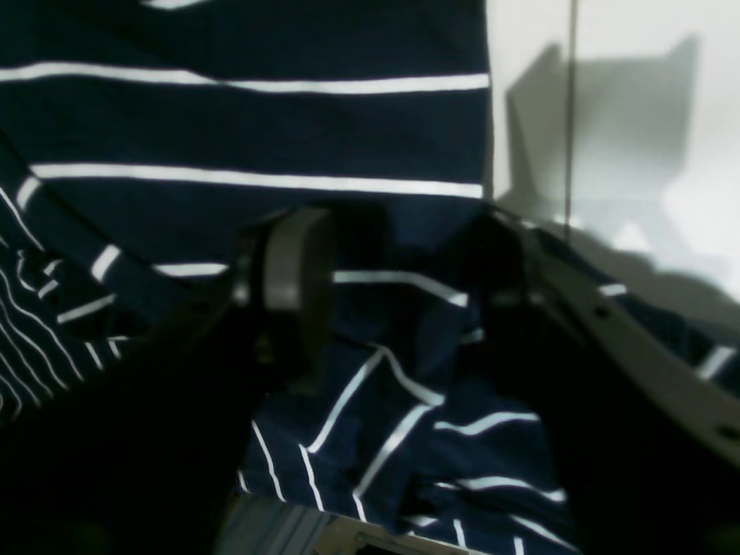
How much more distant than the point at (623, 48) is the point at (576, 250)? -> About 2.6 cm
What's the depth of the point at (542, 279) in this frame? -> About 8.1 cm
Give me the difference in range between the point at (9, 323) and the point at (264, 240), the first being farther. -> About 19.2 cm
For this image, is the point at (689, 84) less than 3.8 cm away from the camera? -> No
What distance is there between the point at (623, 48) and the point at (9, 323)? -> About 35.2 cm
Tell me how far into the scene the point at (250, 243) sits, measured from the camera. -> About 8.9 cm
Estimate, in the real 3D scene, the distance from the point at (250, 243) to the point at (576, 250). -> About 9.0 cm
